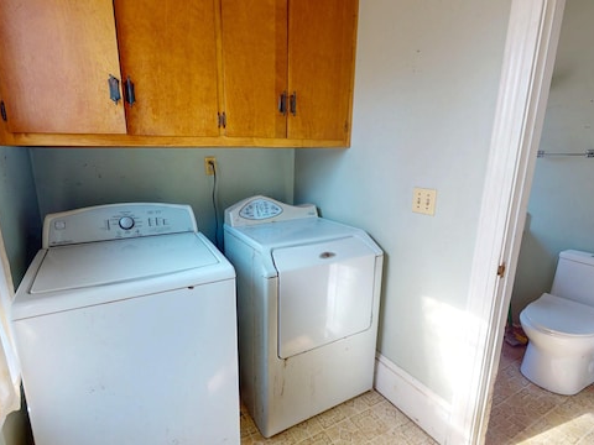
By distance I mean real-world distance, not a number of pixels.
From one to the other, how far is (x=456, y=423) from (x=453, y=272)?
70 centimetres

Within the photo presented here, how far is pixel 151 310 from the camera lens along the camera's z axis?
1.00 m

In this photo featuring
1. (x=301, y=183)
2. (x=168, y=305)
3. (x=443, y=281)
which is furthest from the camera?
(x=301, y=183)

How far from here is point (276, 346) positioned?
1.41 meters

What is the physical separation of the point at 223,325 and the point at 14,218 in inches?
37.1

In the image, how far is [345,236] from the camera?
1.68 metres

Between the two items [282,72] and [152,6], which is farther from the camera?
[282,72]

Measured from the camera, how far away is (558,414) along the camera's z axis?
1.78 metres

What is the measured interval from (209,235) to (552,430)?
214cm

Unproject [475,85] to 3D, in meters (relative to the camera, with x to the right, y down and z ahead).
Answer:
(0.68, -0.53, 1.25)

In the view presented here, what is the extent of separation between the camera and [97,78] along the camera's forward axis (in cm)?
112

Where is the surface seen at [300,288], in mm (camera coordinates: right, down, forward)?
(8, 301, 1416)

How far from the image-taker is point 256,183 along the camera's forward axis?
2.17 meters

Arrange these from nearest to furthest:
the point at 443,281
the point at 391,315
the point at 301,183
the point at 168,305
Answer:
1. the point at 168,305
2. the point at 443,281
3. the point at 391,315
4. the point at 301,183

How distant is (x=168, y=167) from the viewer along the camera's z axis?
183cm

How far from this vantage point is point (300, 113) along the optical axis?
163 centimetres

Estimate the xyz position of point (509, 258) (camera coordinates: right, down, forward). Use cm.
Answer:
(82, 14, 128)

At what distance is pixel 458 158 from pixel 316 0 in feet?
3.37

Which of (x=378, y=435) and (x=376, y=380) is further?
(x=376, y=380)

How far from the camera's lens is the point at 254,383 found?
1.56 metres

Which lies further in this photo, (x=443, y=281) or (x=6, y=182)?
(x=443, y=281)

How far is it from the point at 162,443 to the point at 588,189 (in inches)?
111

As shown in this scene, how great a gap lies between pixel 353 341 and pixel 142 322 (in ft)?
3.55
